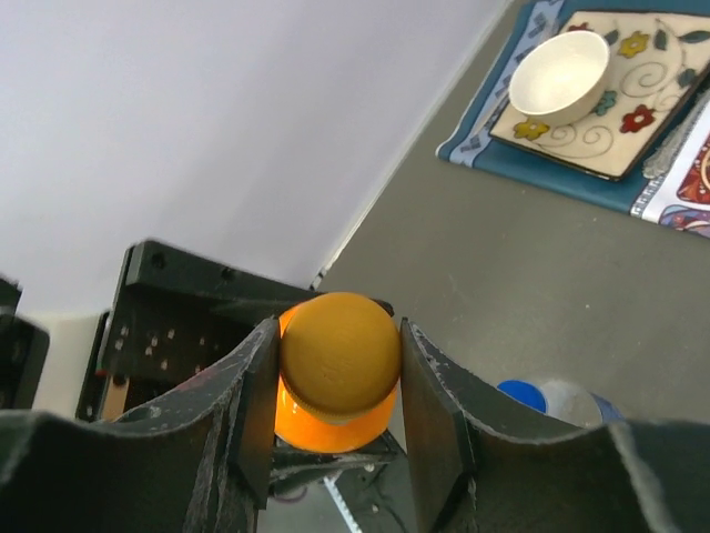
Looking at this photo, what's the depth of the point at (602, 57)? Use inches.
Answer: 19.5 inches
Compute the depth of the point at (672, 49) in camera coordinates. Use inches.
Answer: 19.9 inches
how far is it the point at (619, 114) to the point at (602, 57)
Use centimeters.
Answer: 7.2 centimeters
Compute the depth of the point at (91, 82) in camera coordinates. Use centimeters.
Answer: 54.8 centimeters
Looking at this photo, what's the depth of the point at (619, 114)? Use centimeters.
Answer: 52.2 centimeters
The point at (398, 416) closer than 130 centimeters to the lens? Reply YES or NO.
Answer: YES
